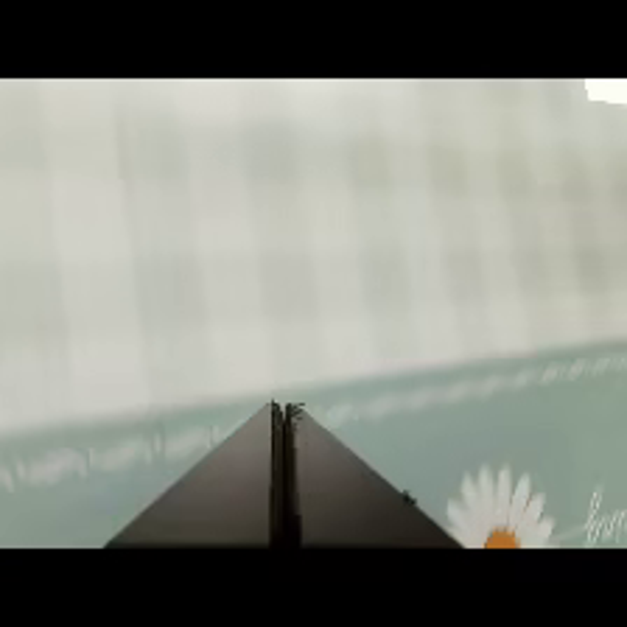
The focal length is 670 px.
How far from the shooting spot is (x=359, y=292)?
0.44 meters

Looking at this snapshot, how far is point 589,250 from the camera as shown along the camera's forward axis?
0.57m

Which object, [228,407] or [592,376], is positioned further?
[592,376]

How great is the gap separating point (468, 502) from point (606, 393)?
17.6 centimetres

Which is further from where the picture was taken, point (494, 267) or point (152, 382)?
point (494, 267)

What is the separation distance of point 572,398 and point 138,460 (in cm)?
34.8

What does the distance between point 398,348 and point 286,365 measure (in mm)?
87

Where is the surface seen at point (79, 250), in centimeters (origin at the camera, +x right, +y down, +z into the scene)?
(-11.0, -3.8, 34.7)

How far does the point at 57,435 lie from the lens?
329 millimetres

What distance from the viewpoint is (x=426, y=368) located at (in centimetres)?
45.6

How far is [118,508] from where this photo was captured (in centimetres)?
33.9

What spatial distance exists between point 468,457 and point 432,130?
0.24 metres

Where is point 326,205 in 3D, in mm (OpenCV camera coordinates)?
(22, -77, 436)

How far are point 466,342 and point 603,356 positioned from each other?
154mm

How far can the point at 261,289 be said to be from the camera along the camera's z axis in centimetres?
40.1

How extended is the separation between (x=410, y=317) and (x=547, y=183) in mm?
197

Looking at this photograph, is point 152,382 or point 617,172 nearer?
point 152,382

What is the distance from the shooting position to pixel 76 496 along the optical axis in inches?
12.99

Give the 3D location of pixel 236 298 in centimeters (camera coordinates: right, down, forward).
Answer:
(-3.2, -1.5, 39.1)

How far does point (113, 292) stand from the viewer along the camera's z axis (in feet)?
1.16

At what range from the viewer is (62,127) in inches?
13.84
